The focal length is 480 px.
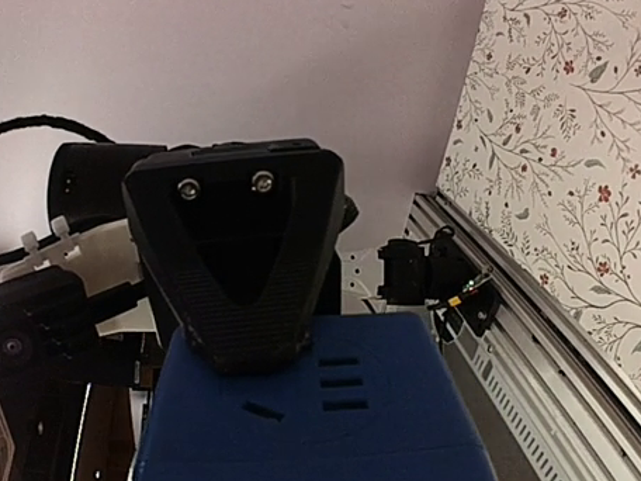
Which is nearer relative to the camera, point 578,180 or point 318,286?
point 318,286

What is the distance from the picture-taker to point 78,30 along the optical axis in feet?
2.024

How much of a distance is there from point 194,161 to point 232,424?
0.083 meters

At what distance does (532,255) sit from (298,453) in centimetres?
54.2

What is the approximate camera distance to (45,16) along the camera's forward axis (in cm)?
59.3

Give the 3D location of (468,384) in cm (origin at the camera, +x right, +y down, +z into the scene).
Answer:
(21.2, 20.3, 64.0)

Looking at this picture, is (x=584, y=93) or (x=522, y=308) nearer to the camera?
(x=584, y=93)

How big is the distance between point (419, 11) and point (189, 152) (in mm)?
675

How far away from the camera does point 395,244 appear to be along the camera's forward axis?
2.054ft

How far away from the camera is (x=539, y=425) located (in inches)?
19.21

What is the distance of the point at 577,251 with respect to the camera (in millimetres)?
470

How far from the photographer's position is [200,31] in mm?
660

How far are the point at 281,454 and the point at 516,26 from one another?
0.675 m

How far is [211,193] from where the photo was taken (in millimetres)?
135

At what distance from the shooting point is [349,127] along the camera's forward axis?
0.776m

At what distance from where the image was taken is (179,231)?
11.4 centimetres

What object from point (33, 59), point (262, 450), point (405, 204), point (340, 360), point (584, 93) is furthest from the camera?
point (405, 204)

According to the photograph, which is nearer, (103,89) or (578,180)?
(578,180)

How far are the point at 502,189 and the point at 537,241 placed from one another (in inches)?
4.14

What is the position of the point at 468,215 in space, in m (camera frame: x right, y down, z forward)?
(0.219, -0.038, 0.690)

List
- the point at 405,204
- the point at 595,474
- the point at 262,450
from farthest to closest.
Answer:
the point at 405,204 > the point at 595,474 > the point at 262,450

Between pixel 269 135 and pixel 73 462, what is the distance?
4741 mm

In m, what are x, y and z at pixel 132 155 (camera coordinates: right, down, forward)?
(-0.094, -0.043, 0.226)
